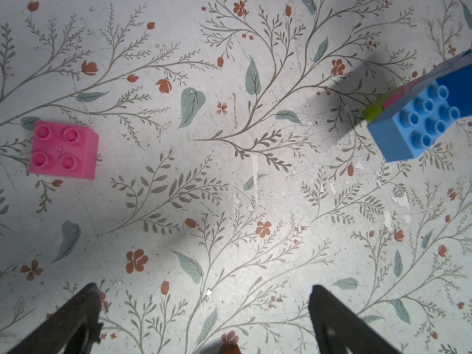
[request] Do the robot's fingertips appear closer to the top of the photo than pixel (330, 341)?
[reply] Yes.
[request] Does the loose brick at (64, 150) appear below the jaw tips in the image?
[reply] No.
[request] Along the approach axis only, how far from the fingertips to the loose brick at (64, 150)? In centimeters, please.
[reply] The loose brick at (64, 150) is 6.2 cm ahead.
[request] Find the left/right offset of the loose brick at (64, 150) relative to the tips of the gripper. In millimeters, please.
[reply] Around 94 mm left.
